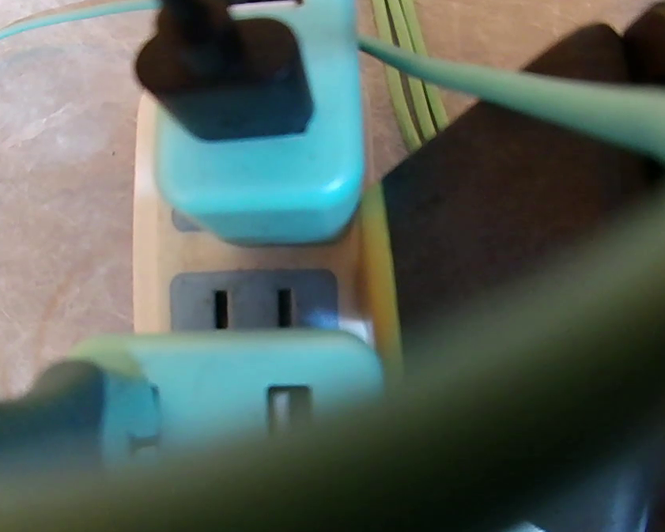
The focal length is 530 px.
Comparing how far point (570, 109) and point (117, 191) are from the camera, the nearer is point (570, 109).
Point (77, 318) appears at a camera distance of 13.6 centimetres.
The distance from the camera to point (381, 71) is 14.1 centimetres.
